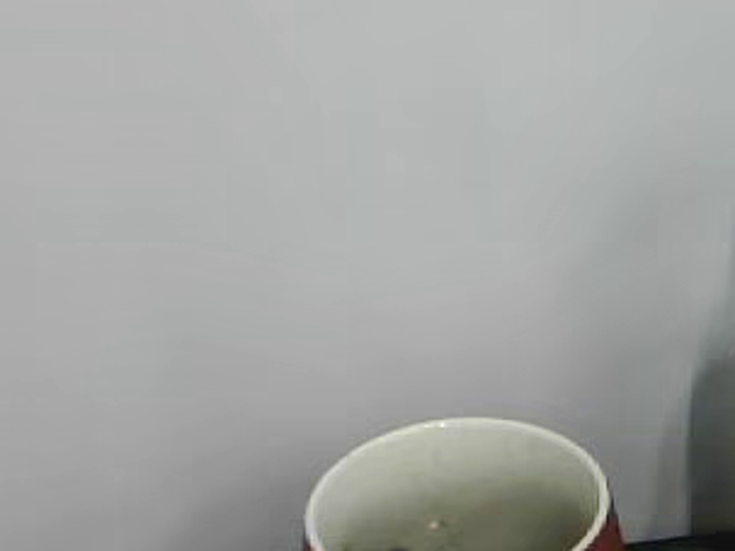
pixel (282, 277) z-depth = 0.366 m
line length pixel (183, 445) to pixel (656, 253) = 0.162 m
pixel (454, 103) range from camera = 0.346 m
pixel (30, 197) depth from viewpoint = 0.355 m
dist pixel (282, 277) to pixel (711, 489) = 0.163 m
